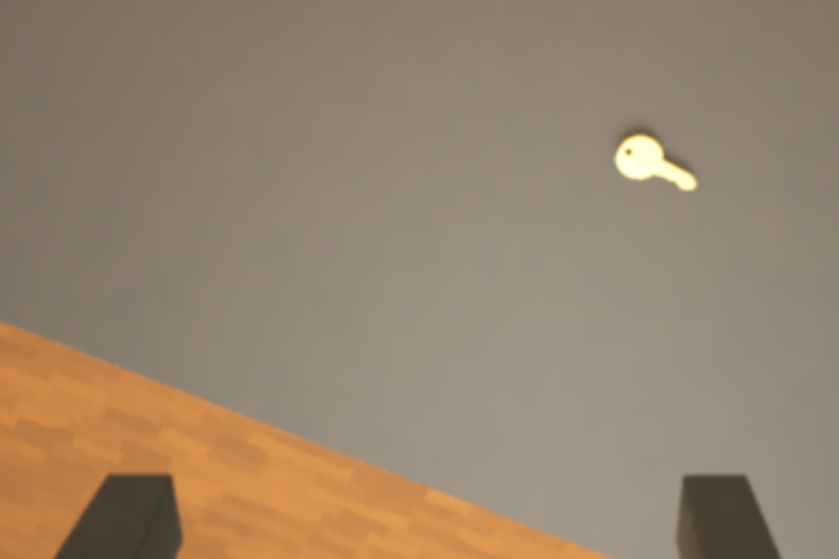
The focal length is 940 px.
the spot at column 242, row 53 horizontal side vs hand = left
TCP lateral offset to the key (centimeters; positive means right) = 7
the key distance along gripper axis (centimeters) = 25
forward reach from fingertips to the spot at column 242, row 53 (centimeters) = 26
